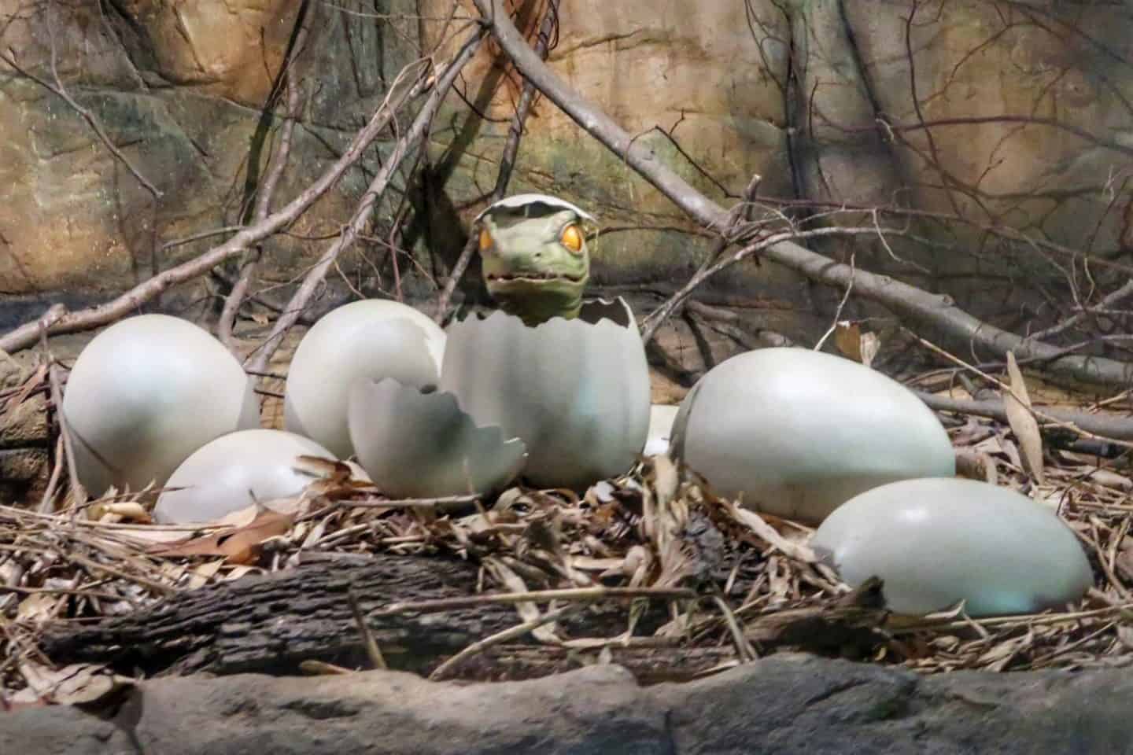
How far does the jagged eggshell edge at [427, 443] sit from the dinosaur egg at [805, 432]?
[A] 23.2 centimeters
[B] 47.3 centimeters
[A]
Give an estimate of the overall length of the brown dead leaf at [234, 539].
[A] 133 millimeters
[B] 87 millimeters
[B]
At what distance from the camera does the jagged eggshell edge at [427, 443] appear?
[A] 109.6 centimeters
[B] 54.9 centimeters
[A]
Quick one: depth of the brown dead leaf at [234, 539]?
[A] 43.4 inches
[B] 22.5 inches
[A]
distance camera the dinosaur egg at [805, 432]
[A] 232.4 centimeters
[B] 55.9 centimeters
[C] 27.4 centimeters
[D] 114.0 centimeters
[D]
